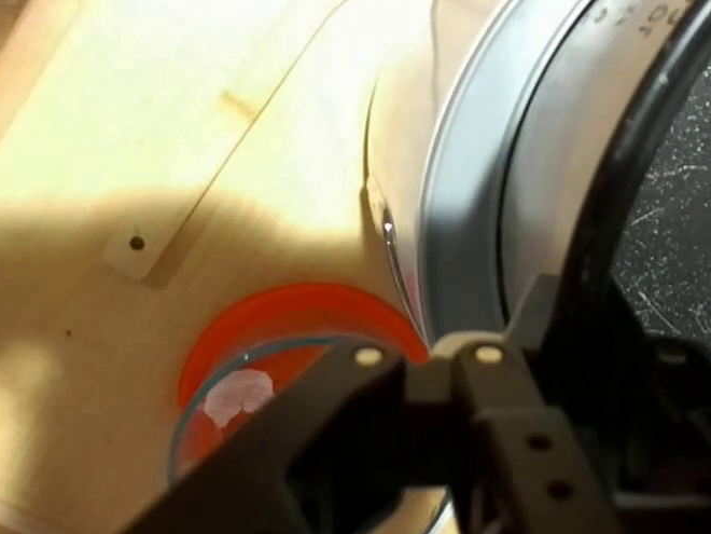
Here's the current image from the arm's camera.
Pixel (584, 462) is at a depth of 9.3 centimeters.
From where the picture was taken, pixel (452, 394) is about 11.8 centimeters away.
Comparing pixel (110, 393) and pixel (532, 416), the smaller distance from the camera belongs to pixel (532, 416).
